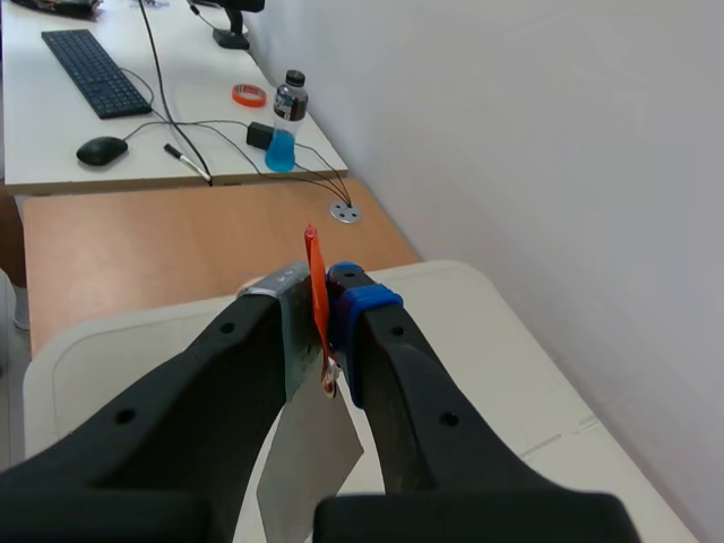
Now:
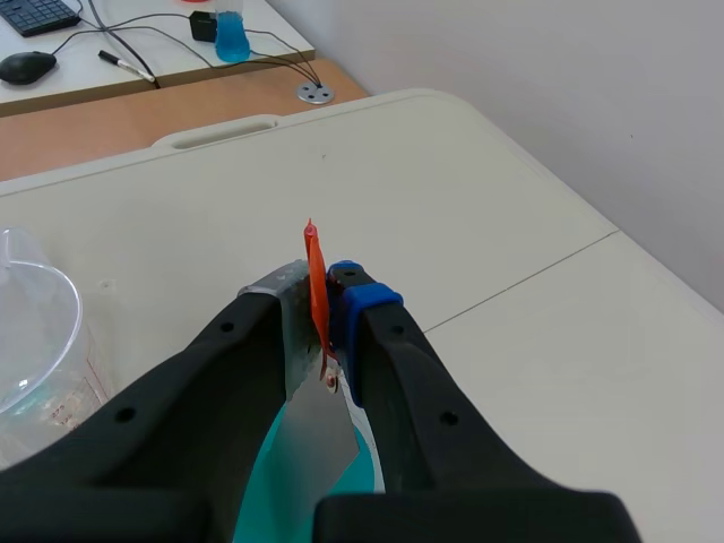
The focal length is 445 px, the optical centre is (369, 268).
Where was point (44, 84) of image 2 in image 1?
[115, 168]
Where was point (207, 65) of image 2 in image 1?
[256, 170]
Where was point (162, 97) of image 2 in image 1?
[214, 195]
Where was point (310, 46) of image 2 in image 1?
[344, 166]
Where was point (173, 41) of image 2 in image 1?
[229, 143]
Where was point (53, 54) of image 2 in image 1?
[125, 140]
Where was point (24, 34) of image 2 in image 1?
[101, 116]
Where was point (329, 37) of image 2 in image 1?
[363, 164]
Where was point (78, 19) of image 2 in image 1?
[150, 110]
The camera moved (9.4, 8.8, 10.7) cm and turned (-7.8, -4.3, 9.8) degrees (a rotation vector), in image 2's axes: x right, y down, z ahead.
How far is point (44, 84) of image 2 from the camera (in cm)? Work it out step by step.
In image 1: (115, 168)
Lens distortion: small
Without the rotation = (115, 168) rotated by (7.8, 4.3, -9.8) degrees = (132, 150)
Parallax in x = 132 - 44 = 88 px
Pixels from centre = 132 - 369 = -237 px
Depth = (focal length × move right - pixels from centre × move ahead) / parallax = (445 × 9.4 - (-237) × 10.7) / 88 = (4183 - (-2535.9)) / 88 = 6718.9 / 88 = 76.4 cm
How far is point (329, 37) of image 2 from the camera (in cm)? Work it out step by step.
In image 1: (363, 164)
Lens distortion: small
Without the rotation = (363, 164) rotated by (7.8, 4.3, -9.8) degrees = (373, 98)
Parallax in y = 98 - 37 = 61 px
Pixels from centre = 98 - 268 = -170 px
Depth = (focal length × move down - pixels from centre × move ahead) / parallax = (445 × 8.8 - (-170) × 10.7) / 61 = (3916 - (-1819)) / 61 = 5735 / 61 = 94.0 cm
